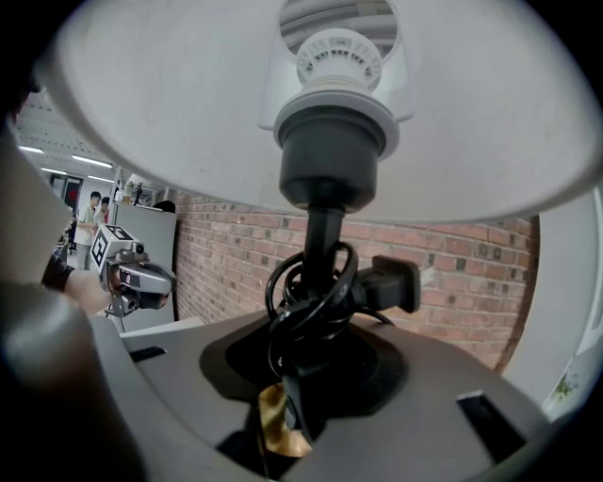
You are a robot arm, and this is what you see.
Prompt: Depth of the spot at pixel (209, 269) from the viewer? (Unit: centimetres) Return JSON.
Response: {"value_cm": 80.1}

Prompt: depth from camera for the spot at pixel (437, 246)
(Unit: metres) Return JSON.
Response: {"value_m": 0.355}

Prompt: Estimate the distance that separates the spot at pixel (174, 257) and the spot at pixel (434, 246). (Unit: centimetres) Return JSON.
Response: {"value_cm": 182.5}

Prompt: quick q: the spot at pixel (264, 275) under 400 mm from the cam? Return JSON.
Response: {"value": false}

